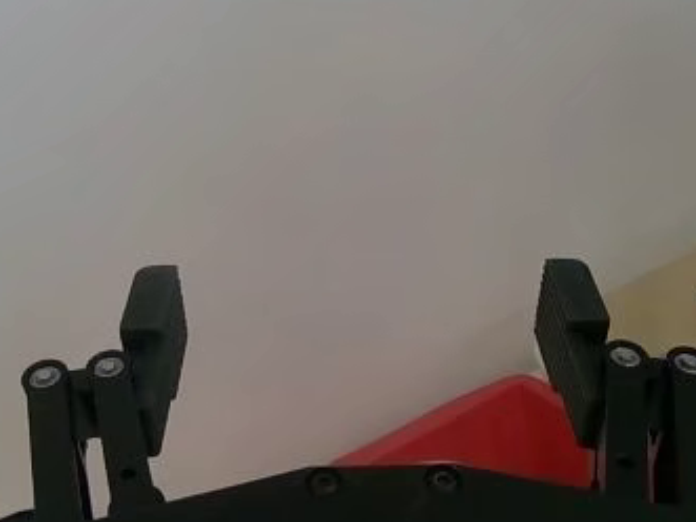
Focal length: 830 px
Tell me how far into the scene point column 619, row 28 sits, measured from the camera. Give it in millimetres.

roughly 603 millimetres

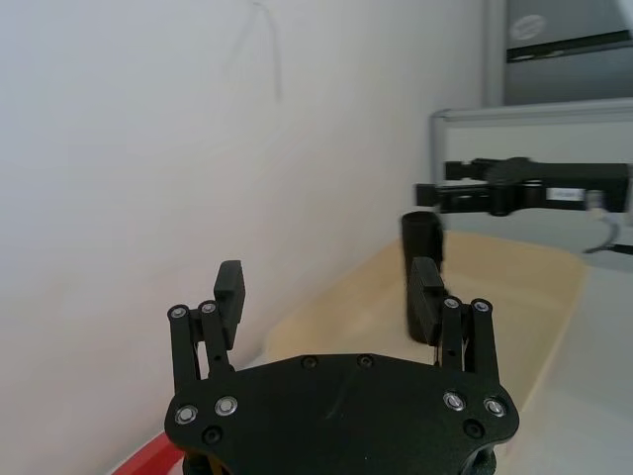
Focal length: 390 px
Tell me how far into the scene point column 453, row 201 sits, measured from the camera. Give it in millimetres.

roughly 318 millimetres

